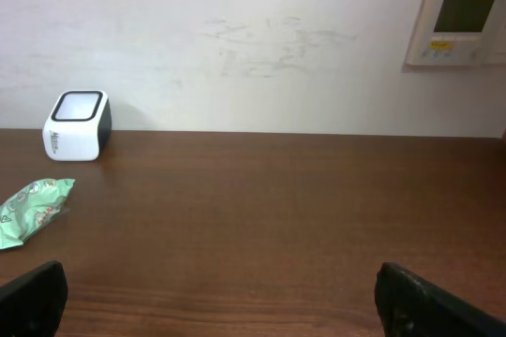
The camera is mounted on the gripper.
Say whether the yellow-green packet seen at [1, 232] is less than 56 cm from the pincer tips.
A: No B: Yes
B
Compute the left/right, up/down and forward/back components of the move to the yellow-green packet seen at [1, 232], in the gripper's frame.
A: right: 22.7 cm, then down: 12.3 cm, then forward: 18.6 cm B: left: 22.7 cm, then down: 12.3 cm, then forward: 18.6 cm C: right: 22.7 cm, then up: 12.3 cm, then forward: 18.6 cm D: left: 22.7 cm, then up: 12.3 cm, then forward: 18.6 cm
B
